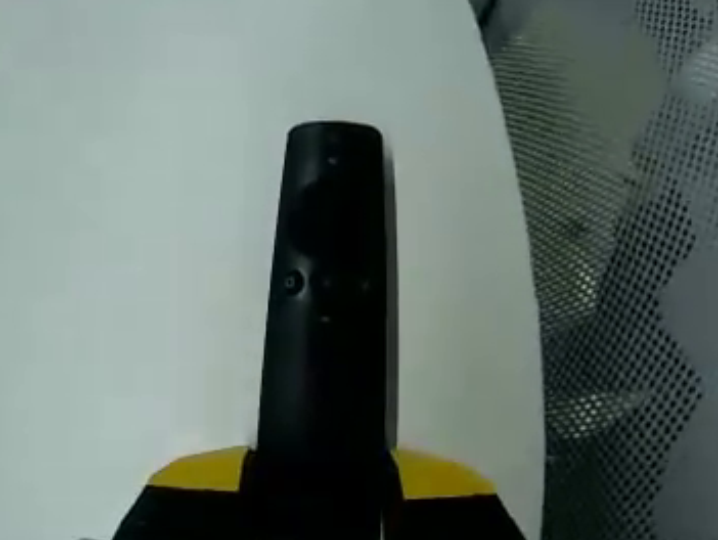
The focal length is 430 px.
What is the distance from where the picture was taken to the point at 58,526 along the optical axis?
0.359ft

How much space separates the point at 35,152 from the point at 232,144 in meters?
0.107

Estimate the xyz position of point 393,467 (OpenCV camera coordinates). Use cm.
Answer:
(0.9, 4.8, 9.8)

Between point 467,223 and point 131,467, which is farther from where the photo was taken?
point 467,223

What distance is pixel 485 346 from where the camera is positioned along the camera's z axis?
0.489ft

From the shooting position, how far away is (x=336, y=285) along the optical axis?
132 millimetres

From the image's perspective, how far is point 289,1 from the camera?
0.706ft

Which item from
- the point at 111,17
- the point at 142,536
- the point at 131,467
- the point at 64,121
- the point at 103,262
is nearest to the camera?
the point at 142,536

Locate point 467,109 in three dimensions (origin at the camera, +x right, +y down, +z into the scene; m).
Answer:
(0.052, -0.075, 0.190)

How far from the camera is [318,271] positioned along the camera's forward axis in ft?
0.435

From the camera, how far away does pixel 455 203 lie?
0.557 feet

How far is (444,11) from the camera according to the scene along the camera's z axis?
0.725 feet

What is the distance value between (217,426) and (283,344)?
0.040m

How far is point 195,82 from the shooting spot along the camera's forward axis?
0.186 metres

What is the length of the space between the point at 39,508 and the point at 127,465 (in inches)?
1.84

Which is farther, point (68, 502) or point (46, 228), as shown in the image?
point (46, 228)

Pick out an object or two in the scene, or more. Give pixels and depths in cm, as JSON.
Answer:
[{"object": "black remote control", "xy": [326, 326], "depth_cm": 12.7}, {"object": "white table", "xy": [56, 221], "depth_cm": 15.4}]

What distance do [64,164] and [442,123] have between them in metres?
0.179
